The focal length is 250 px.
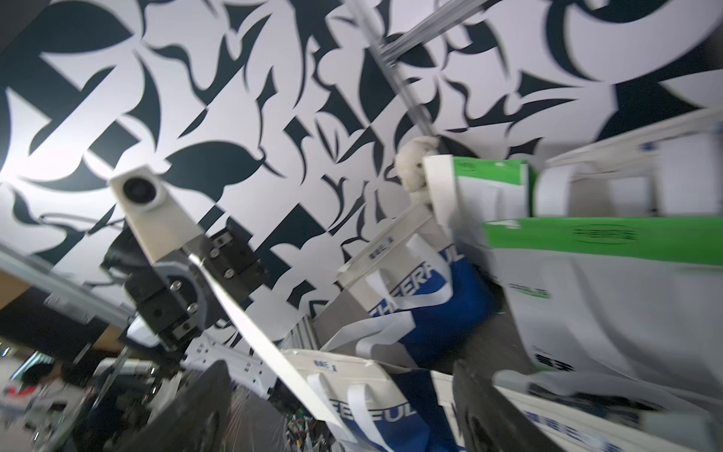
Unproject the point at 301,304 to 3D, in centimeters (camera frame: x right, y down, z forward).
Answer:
(-16.4, 25.3, 89.7)

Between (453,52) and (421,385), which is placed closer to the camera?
(421,385)

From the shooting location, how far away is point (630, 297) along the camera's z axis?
208mm

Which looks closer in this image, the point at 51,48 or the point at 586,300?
the point at 586,300

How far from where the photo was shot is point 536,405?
0.599ft

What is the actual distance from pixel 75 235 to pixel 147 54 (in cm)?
44.5

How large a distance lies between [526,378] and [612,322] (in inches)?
3.51

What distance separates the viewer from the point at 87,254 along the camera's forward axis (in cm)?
64.2

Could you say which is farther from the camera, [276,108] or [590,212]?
[276,108]

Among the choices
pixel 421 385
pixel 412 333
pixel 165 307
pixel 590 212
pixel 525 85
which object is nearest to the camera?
pixel 165 307

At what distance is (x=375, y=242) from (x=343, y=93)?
1.688 feet

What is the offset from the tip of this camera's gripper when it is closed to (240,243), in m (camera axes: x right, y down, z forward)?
(-0.110, -0.036, 0.162)

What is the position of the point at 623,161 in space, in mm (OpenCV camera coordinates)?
(260, -58, 238)

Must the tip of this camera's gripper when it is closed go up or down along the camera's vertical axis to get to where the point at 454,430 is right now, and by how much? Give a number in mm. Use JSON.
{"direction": "down", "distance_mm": 130}

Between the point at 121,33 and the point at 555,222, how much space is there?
33.97 inches

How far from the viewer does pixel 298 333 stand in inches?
34.43

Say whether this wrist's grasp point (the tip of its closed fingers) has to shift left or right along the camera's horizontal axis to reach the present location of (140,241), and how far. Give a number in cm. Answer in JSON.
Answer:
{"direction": "left", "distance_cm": 17.0}

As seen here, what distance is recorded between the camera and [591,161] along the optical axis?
0.259 metres

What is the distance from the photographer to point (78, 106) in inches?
22.25

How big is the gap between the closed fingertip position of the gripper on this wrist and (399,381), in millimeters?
301

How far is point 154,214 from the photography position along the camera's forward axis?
21.6 centimetres

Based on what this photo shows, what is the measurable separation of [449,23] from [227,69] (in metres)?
0.532

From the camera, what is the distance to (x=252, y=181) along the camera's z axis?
2.409 ft

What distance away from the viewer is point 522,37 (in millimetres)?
459

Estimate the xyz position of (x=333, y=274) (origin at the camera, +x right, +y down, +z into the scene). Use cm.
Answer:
(-5.4, 15.6, 91.0)

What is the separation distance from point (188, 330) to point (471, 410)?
0.225 metres

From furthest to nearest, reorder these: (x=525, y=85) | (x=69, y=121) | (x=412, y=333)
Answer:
(x=69, y=121)
(x=525, y=85)
(x=412, y=333)
